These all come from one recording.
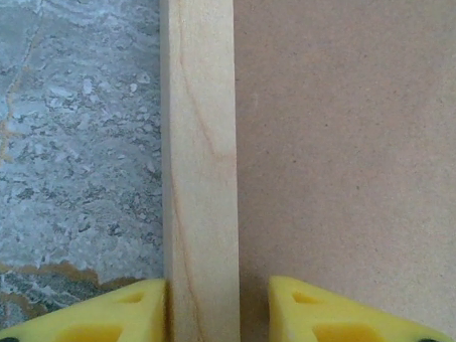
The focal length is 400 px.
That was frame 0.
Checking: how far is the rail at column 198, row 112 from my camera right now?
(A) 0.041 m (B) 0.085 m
(B) 0.085 m
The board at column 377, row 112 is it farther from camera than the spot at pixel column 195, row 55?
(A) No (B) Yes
(B) Yes
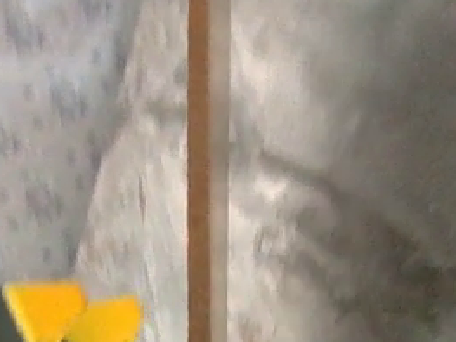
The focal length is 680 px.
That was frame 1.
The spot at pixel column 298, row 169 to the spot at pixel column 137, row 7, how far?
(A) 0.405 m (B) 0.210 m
(A) 0.405 m
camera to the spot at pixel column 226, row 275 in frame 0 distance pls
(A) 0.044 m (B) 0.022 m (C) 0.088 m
(C) 0.088 m
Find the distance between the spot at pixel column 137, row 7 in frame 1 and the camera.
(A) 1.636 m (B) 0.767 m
(B) 0.767 m
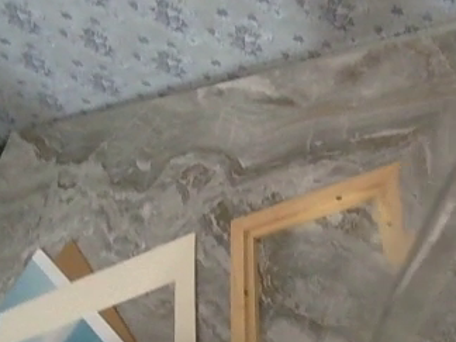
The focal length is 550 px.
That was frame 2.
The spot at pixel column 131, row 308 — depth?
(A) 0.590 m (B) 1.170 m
(A) 0.590 m
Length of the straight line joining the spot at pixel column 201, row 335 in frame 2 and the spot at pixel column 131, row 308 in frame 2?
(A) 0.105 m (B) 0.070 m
(A) 0.105 m
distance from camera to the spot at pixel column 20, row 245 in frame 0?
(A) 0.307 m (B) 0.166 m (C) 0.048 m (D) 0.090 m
(D) 0.090 m
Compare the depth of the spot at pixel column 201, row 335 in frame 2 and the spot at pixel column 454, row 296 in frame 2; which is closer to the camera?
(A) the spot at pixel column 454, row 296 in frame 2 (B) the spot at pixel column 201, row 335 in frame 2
(A) the spot at pixel column 454, row 296 in frame 2
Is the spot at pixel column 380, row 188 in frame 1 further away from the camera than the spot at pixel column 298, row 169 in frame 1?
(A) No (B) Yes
(A) No
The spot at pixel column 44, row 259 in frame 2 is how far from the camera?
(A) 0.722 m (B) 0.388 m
(A) 0.722 m
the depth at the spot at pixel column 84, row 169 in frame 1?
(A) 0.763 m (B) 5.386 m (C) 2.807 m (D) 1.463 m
(A) 0.763 m
